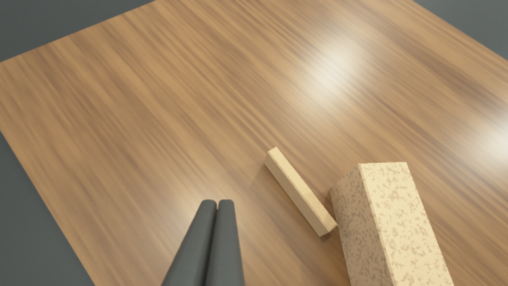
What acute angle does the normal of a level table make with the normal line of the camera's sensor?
29 deg
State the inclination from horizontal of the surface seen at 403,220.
0 deg
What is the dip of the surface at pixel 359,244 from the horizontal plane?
90 deg
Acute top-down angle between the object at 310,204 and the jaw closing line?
56 deg
